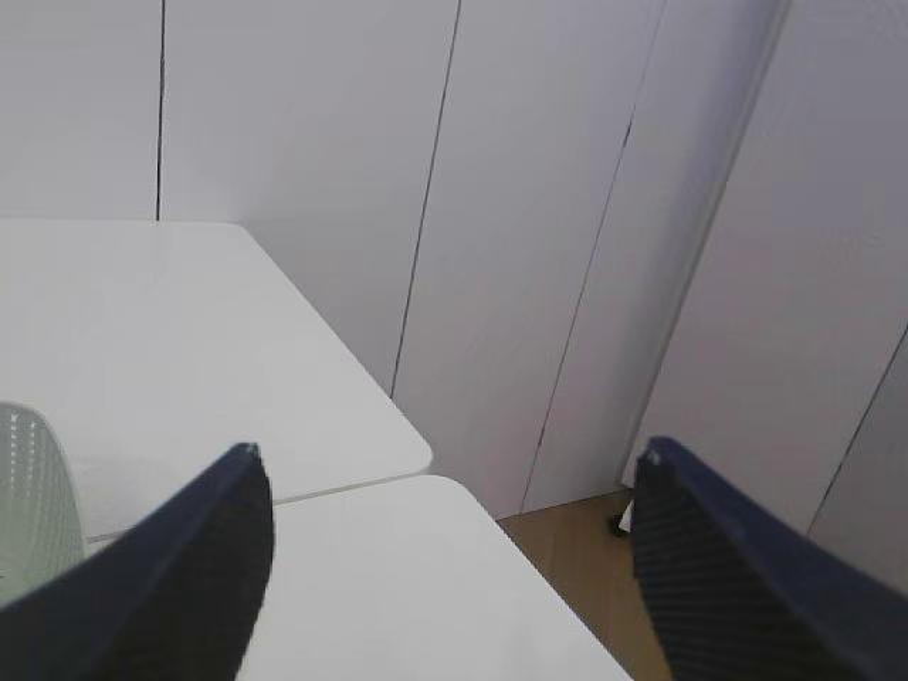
1. please estimate depth for the basket at (x=27, y=495)
37.3 centimeters
2. For alignment with the basket at (x=27, y=495), what lateral step should the arm take?
Left 22.1 centimeters
